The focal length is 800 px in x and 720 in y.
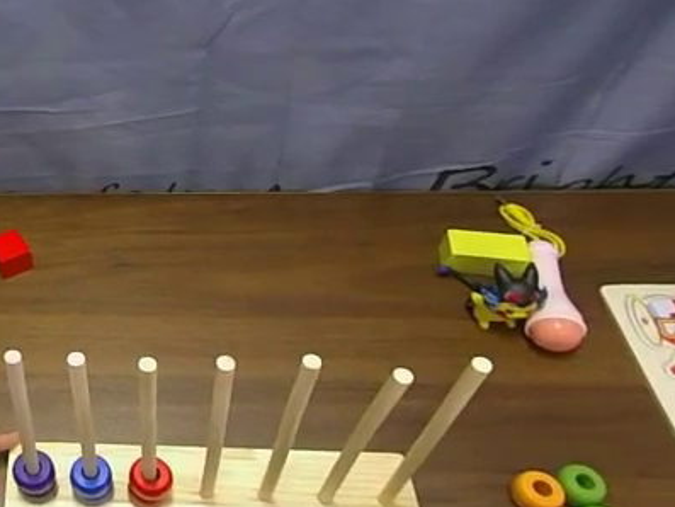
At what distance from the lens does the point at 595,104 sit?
78.8 centimetres

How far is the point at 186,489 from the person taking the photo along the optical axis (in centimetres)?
57.7

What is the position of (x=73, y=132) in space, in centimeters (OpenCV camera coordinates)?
(-21.8, -11.4, 66.6)

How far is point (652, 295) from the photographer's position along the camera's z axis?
2.579ft

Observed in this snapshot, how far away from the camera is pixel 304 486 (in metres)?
0.603

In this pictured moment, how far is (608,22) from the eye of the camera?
70.7cm

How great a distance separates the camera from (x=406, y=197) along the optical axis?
0.820m

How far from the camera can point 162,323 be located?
0.671 metres

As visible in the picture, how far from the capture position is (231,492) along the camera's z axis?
582mm

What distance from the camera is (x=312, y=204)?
794 mm
